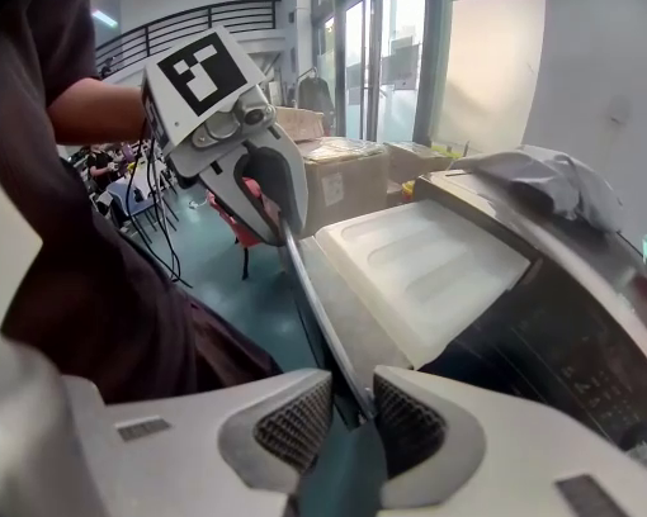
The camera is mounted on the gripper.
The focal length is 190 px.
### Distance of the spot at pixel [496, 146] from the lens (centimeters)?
86.9 centimeters

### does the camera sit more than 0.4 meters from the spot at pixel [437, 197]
nope

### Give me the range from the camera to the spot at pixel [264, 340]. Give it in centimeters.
94.3 centimeters

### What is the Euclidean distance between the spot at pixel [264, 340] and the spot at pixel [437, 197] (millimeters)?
993 millimeters

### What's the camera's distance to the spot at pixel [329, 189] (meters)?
0.582 meters

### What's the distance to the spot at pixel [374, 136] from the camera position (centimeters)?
193.7 centimeters

